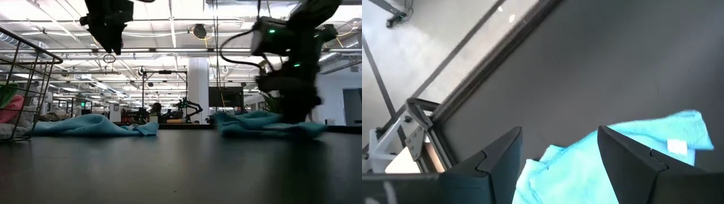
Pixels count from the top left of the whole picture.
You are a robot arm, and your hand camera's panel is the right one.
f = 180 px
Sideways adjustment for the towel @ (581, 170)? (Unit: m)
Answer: Looks like 0.046 meters to the right.
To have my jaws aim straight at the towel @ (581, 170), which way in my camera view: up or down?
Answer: The gripper should go down.
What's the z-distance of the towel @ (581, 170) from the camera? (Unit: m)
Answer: It's about 0.275 meters away.
